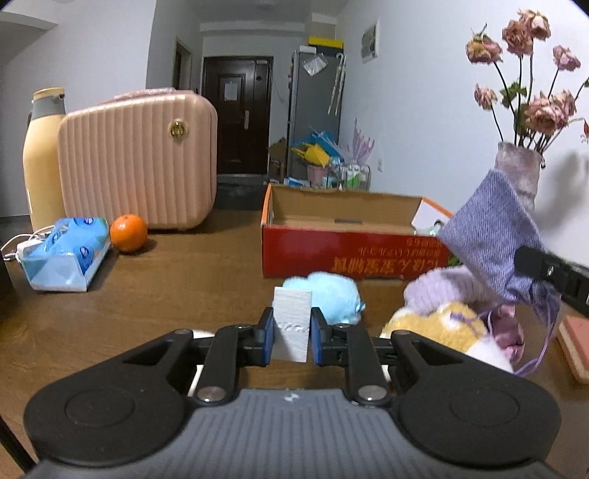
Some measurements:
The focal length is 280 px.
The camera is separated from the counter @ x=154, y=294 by 29 cm.
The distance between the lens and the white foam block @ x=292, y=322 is 14 cm.
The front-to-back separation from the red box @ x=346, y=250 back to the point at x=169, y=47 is 195 cm.
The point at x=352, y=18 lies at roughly 208 cm from the camera.
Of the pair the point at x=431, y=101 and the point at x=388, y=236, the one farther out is the point at x=431, y=101.
